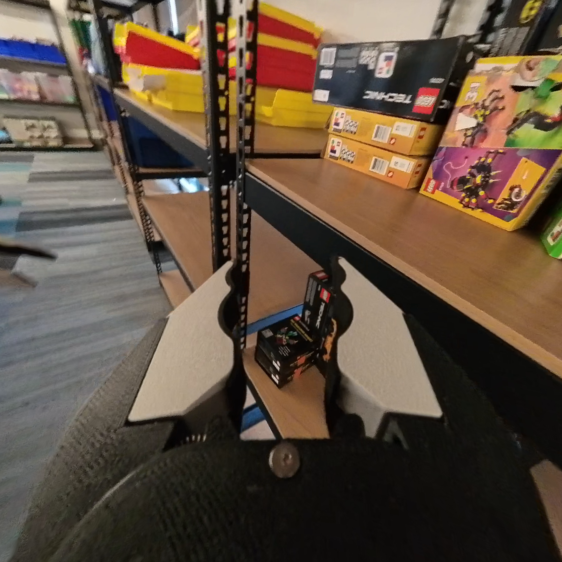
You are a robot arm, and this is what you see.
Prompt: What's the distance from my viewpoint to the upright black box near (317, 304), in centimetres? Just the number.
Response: 64.9

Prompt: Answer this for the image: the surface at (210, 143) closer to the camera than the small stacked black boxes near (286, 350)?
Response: Yep

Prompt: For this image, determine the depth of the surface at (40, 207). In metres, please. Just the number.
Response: 2.708

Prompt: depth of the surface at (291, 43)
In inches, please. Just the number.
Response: 35.0

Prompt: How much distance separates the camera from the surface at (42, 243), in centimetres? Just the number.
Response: 221.2

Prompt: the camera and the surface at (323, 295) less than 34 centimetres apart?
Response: Nope

